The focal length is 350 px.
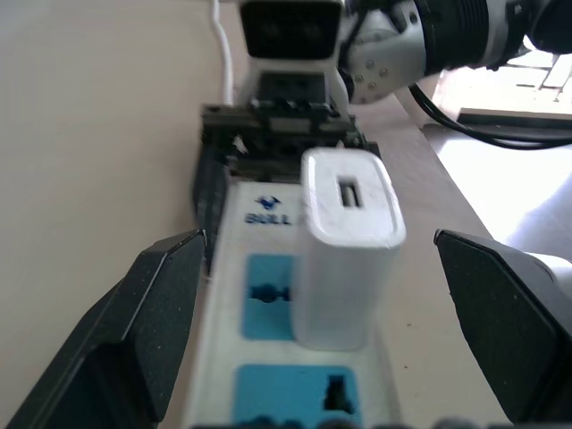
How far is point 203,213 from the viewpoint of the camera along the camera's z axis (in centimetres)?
15.0

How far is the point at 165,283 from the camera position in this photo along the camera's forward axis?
0.075 m

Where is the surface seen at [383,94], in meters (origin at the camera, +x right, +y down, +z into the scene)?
(0.072, -0.090, 0.258)

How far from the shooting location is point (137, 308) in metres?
0.063

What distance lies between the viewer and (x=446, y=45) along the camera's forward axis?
0.227 metres

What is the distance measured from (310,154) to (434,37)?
179 millimetres

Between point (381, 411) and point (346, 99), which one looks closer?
point (381, 411)

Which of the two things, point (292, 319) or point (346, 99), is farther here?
point (346, 99)

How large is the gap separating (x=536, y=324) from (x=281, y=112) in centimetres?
13.3

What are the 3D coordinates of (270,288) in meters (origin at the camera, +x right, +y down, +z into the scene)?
(-0.006, 0.025, 0.122)

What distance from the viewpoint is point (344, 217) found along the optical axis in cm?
8.5

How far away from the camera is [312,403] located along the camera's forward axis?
0.317 feet

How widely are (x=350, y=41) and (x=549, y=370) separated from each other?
0.215 meters

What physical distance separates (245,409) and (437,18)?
245mm

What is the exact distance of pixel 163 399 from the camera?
2.81 inches

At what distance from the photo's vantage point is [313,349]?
10.8 cm

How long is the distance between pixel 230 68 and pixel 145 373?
33.9 cm

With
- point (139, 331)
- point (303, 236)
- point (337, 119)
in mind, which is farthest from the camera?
point (337, 119)

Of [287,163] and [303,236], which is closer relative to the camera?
[303,236]

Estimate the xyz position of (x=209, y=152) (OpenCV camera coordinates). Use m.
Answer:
(-0.037, -0.031, 0.170)

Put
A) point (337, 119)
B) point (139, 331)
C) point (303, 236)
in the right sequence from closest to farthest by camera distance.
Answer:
point (139, 331), point (303, 236), point (337, 119)

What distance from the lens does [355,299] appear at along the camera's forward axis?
9.2 cm

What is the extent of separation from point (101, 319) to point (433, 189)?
8.60 inches
